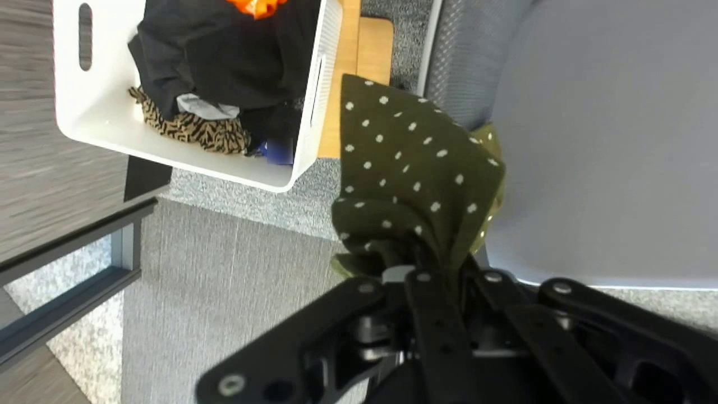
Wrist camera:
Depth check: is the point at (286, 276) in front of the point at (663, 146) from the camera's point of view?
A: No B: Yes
A

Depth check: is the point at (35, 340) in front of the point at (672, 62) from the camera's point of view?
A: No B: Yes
A

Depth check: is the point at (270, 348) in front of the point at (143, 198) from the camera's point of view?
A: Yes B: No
A

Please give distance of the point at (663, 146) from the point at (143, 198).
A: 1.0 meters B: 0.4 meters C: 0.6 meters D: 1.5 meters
D

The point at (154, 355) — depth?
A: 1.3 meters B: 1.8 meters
B

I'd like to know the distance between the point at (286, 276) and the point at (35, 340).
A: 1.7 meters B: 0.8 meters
B

